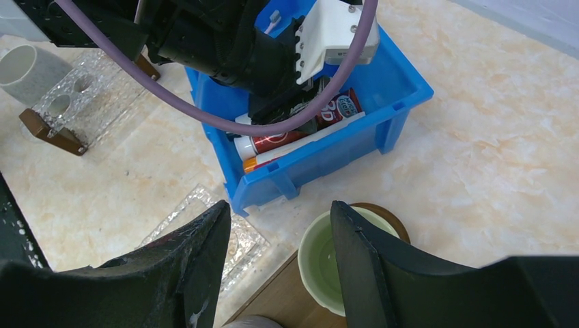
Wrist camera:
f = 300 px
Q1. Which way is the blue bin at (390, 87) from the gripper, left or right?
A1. Right

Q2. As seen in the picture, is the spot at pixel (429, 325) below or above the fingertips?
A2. Below

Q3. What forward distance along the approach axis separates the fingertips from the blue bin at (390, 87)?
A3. 202mm

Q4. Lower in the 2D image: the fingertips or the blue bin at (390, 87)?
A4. The fingertips

